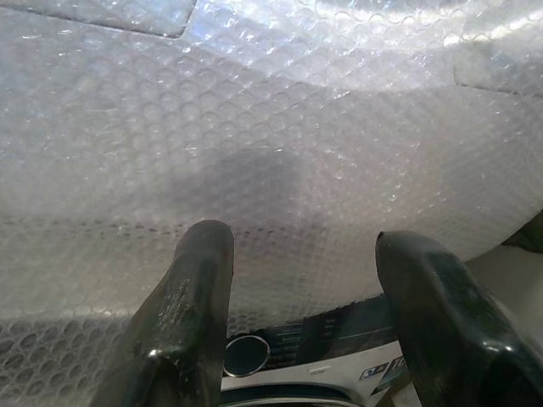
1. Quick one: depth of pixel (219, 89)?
Around 0.158m.
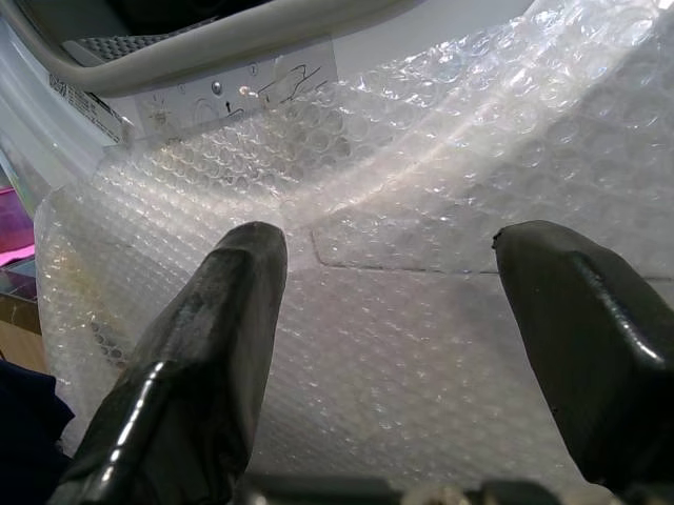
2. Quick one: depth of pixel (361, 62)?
Around 0.152m.
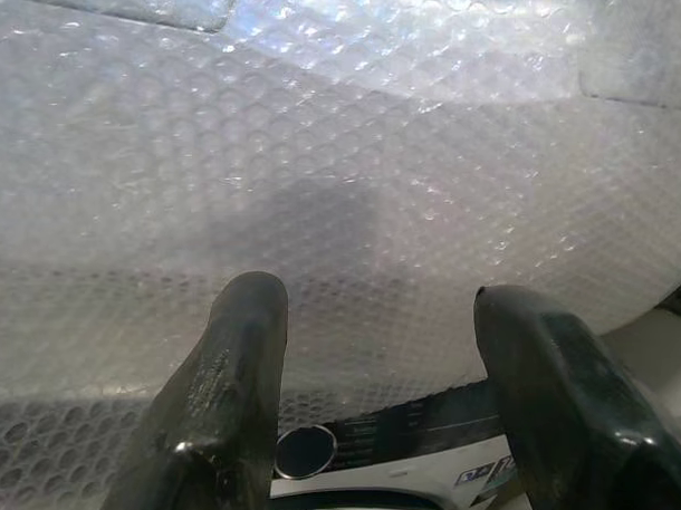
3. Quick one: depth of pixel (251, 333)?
Around 0.071m.
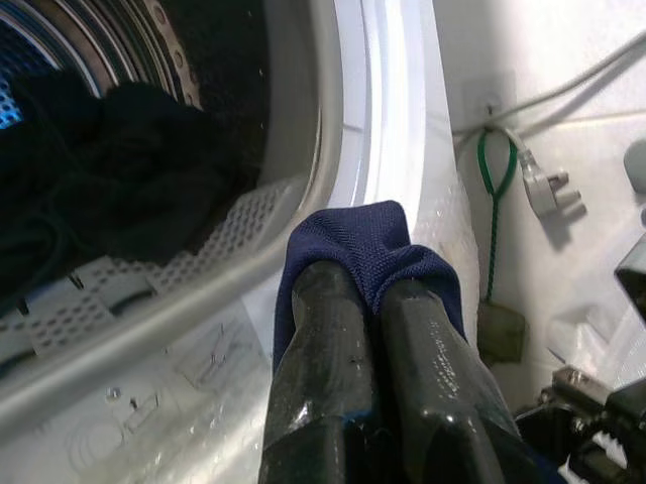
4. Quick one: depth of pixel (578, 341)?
Around 0.379m.
